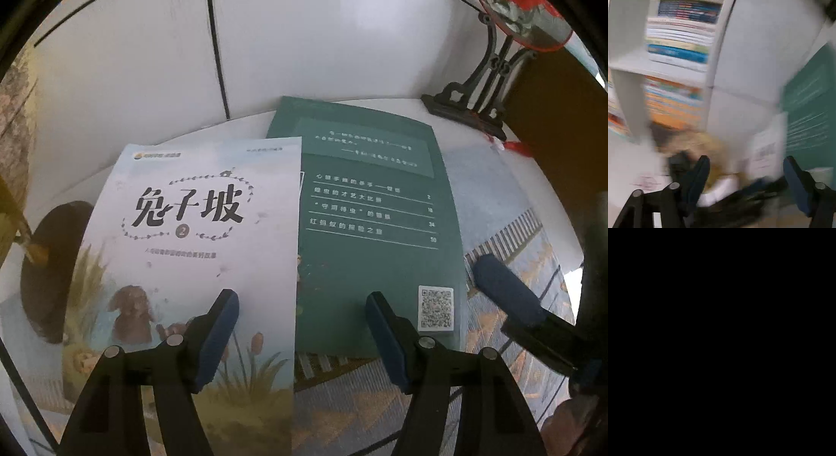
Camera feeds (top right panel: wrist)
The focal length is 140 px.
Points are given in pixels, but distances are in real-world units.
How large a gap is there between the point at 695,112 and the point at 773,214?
0.370 metres

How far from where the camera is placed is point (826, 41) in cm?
14.6

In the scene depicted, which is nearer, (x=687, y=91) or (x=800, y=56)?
(x=800, y=56)

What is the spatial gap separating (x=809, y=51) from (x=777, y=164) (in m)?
0.215

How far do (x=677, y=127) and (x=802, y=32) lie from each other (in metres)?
0.503

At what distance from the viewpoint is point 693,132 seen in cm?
38.2

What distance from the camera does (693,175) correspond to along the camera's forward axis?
88 mm

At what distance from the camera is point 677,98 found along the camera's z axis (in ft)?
1.404

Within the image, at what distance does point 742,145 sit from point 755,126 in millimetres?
97

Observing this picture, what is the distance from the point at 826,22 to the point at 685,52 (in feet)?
1.047

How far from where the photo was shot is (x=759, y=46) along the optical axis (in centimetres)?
23.6

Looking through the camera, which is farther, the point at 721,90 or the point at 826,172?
the point at 721,90

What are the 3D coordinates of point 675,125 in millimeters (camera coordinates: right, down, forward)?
(-182, 41, 515)

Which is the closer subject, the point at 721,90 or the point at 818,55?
the point at 818,55

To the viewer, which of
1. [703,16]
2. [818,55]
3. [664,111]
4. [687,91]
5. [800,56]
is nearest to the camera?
[818,55]

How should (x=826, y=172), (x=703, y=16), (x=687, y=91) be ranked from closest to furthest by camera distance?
(x=826, y=172) < (x=703, y=16) < (x=687, y=91)

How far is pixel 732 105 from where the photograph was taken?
345 millimetres

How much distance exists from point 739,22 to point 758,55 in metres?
0.076

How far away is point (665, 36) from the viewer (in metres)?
0.300

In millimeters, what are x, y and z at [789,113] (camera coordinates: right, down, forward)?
(112, -2, 212)

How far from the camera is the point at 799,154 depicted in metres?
0.151

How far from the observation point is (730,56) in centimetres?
26.4

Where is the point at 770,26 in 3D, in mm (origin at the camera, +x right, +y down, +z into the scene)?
(81, -162, 205)
